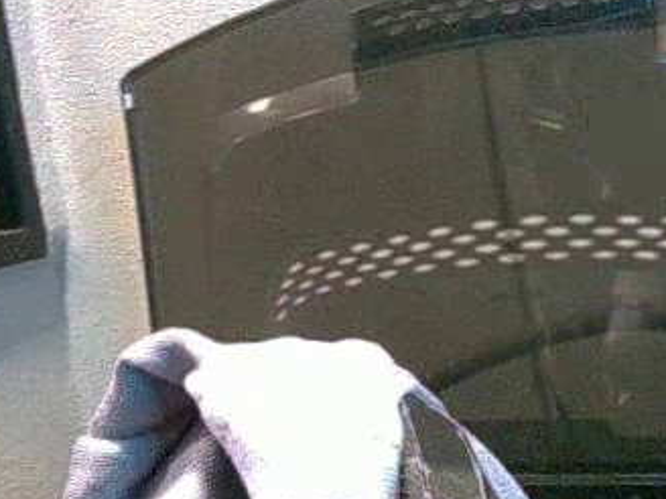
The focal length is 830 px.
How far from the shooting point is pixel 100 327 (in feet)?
2.200

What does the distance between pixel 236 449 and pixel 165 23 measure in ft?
1.924

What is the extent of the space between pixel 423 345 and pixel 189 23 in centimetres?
31.5

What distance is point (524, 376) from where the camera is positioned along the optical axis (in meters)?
0.462

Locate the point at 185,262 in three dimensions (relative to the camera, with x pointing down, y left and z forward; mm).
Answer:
(8, 87, 481)

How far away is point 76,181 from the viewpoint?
65.3cm

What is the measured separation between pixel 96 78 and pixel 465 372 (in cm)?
37.0

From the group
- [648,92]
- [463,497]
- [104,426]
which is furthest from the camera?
[648,92]

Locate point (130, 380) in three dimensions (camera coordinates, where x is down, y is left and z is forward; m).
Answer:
(0.016, 0.025, 0.101)

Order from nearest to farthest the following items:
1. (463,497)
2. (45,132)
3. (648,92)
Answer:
(463,497) < (648,92) < (45,132)

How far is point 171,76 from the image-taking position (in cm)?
47.7

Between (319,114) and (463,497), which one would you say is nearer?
(463,497)

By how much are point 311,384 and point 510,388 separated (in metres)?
0.388

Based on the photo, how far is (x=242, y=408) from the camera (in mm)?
89

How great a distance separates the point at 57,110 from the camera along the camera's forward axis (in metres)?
0.648

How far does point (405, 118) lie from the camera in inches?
17.83

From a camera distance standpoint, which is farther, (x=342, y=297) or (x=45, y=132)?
(x=45, y=132)

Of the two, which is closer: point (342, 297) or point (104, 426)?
point (104, 426)

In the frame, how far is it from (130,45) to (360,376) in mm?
583

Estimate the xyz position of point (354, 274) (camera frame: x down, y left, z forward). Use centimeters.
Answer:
(1.5, -1.1, 47.0)

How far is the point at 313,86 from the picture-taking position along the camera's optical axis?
460 mm

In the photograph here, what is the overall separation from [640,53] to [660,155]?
2.01 inches

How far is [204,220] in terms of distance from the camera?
478 mm
